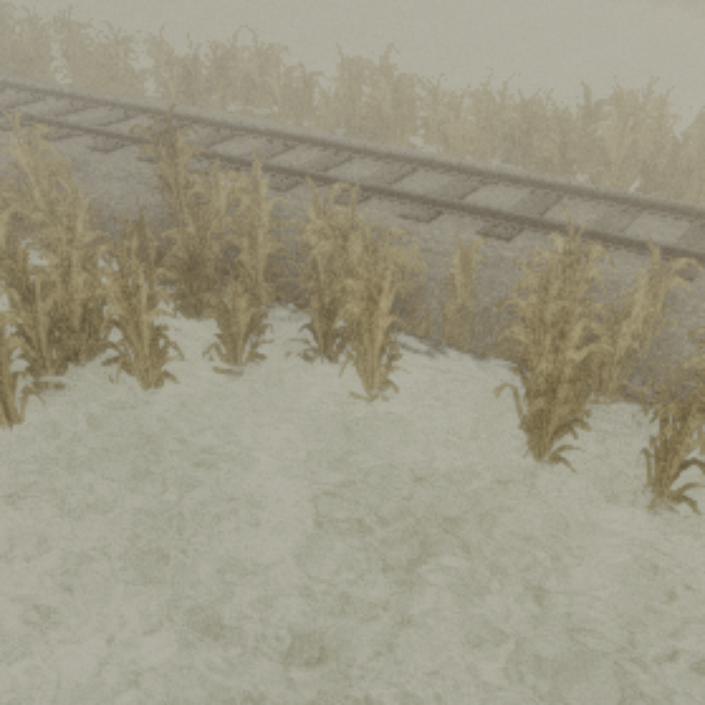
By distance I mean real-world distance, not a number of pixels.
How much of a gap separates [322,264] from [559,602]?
5.43 m

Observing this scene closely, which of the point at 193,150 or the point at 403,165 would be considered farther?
the point at 403,165

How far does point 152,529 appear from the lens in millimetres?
7672

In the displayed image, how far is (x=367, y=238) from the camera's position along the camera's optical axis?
9.99m

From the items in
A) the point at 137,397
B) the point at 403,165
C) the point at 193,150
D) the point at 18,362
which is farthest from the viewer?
the point at 403,165

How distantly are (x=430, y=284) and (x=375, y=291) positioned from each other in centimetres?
198

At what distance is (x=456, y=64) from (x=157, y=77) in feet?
33.5

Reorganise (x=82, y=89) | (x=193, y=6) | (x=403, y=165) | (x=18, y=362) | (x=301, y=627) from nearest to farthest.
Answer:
(x=301, y=627) → (x=18, y=362) → (x=403, y=165) → (x=82, y=89) → (x=193, y=6)

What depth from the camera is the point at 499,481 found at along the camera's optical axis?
833 cm

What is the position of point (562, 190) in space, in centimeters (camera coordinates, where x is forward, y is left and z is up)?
(1259, -318, 233)

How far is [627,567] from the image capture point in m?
7.16

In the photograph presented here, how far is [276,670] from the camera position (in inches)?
242

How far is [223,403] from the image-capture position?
9.68 meters

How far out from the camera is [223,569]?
7.18 meters

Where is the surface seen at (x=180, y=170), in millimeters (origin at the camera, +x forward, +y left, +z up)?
(12010, 2367, 2424)

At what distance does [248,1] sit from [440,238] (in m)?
31.0

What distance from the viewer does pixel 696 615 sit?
662 centimetres

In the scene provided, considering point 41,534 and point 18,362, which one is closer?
point 41,534

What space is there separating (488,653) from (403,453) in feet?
9.43

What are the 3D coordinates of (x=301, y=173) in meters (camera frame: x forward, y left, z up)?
(13.11, 0.74, 2.63)

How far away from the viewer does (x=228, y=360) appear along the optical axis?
32.0 feet

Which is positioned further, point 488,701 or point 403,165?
point 403,165
